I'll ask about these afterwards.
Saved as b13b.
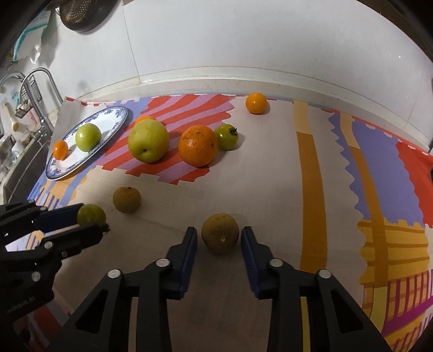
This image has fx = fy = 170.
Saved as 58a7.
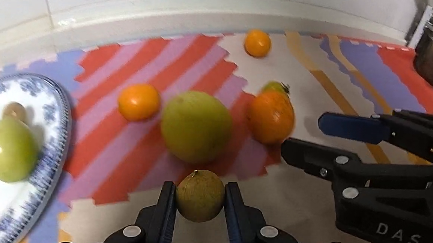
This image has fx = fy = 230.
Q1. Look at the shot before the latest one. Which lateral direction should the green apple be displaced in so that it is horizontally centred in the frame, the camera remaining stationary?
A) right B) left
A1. A

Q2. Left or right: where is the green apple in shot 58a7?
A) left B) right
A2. A

